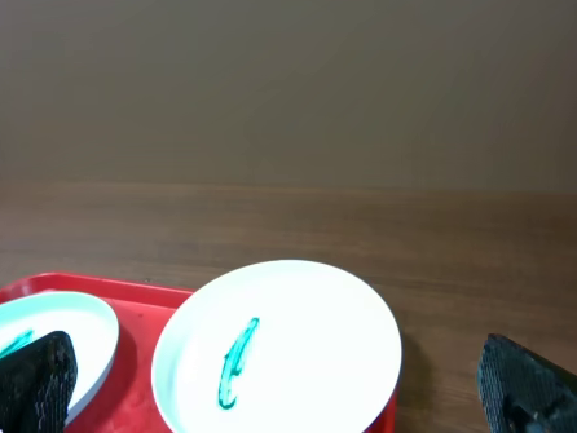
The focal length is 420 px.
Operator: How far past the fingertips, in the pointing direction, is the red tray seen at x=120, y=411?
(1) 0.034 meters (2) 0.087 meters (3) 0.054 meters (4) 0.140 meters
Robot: (4) 0.140 meters
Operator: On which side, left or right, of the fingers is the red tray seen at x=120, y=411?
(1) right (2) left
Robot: (2) left
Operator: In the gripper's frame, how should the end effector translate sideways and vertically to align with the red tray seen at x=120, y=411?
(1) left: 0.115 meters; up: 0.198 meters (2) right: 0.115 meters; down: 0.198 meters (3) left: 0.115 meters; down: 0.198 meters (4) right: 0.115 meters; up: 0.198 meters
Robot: (3) left: 0.115 meters; down: 0.198 meters
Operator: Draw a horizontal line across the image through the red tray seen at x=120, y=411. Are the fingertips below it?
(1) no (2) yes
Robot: (1) no
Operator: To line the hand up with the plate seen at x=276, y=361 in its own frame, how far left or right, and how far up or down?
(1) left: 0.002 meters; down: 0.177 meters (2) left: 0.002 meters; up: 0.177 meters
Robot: (1) left: 0.002 meters; down: 0.177 meters
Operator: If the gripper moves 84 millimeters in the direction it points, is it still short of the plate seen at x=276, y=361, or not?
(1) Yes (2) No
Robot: (1) Yes
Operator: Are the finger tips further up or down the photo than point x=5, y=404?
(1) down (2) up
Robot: (2) up
